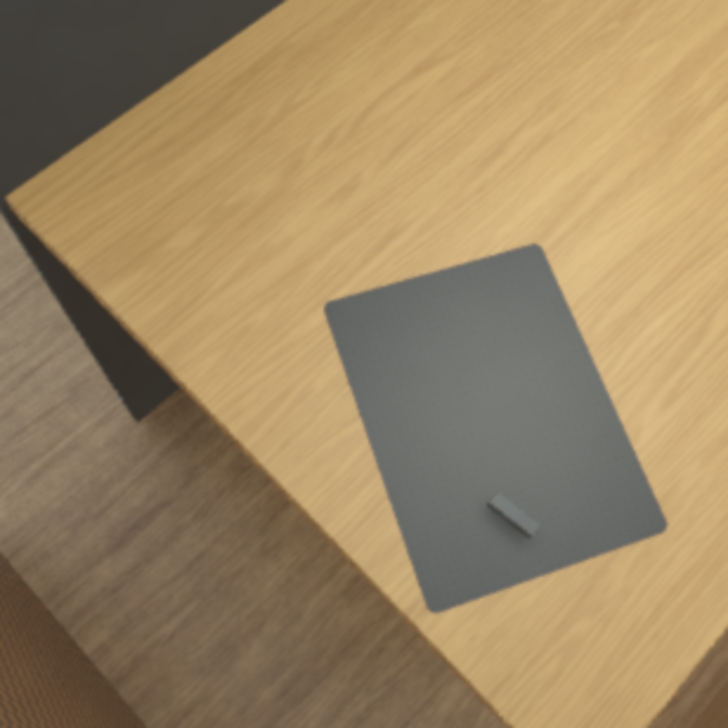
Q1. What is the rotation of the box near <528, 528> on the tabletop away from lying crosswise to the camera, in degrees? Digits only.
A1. 39

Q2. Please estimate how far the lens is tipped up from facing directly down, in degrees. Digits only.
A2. 21

